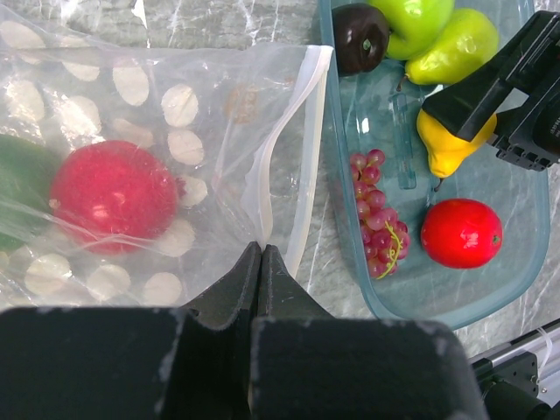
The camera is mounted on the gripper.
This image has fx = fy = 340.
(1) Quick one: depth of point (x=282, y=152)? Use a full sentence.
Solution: The depth of point (x=282, y=152) is 33.0cm.
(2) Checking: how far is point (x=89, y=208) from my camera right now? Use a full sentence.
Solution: From the lens, point (x=89, y=208) is about 24.0cm away.
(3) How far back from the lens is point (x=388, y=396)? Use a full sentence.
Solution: In camera coordinates, point (x=388, y=396) has a depth of 2.9cm.
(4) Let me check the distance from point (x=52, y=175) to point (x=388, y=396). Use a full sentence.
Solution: Going straight from point (x=52, y=175) to point (x=388, y=396) covers 28.9cm.
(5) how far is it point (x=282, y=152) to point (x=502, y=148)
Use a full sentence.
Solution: The estimated distance from point (x=502, y=148) to point (x=282, y=152) is 19.1cm.
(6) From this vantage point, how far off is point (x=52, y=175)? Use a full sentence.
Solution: The depth of point (x=52, y=175) is 25.2cm.
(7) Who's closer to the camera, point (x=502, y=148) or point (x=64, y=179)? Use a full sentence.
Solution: Between point (x=502, y=148) and point (x=64, y=179), the one more in the foreground is point (x=64, y=179).
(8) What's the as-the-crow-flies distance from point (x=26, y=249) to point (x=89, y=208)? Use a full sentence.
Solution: Point (x=26, y=249) and point (x=89, y=208) are 6.0cm apart.
